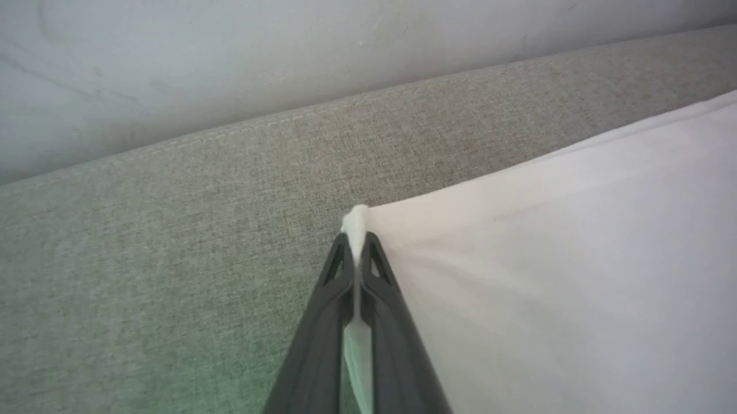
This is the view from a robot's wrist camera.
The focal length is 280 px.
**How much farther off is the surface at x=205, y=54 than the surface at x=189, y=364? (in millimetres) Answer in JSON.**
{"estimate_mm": 82}

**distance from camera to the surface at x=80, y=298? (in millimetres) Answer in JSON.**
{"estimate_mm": 110}

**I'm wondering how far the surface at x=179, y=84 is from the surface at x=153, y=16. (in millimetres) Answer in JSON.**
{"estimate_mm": 59}

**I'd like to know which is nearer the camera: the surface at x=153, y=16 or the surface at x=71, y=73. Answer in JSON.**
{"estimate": "surface at x=153, y=16"}

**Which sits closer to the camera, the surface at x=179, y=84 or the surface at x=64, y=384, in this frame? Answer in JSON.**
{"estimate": "surface at x=64, y=384"}

